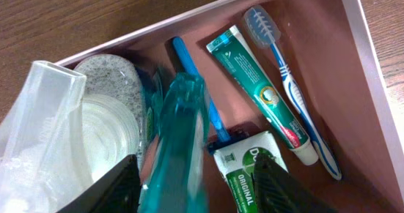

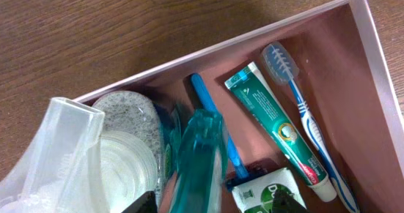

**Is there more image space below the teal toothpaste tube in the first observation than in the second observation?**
yes

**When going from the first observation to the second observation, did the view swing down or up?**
up

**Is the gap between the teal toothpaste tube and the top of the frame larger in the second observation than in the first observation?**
yes

